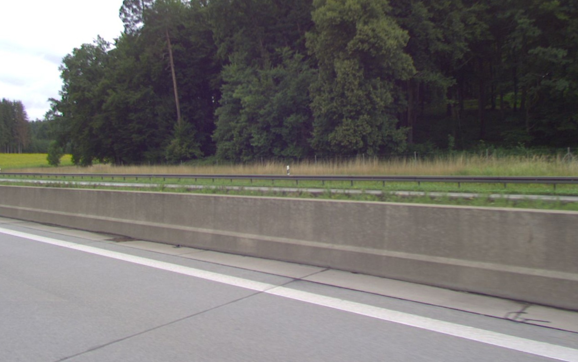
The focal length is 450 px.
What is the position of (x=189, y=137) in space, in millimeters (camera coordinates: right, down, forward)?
(-16540, -7051, 74054)

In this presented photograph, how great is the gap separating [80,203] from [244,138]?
120 feet

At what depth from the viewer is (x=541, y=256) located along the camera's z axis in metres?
5.01

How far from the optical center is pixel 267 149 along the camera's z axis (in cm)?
4635

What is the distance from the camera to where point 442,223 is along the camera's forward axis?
18.7 ft

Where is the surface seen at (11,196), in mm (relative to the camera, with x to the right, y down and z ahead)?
(-8669, 477, 13653)

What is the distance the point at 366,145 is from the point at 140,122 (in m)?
48.1

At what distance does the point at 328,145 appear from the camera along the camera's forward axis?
135 ft

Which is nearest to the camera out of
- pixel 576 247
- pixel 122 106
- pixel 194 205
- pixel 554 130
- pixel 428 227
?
pixel 576 247

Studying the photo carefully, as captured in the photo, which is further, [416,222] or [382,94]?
[382,94]

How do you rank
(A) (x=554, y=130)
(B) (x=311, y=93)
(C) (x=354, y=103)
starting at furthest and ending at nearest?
(A) (x=554, y=130)
(B) (x=311, y=93)
(C) (x=354, y=103)

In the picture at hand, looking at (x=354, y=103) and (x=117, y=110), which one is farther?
(x=117, y=110)

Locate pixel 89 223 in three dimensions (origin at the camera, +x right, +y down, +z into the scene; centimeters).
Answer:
(-477, 99, 1060)

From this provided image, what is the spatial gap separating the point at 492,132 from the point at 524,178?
5067 centimetres

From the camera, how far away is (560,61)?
4311 cm

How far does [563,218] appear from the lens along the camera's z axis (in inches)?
193

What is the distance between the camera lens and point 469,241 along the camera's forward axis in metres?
5.46

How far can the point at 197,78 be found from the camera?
73241mm

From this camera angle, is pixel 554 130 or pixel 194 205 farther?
pixel 554 130

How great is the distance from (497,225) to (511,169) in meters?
22.2

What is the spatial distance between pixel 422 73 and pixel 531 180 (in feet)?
81.7

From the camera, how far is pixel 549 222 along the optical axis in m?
5.01

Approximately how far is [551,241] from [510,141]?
201ft
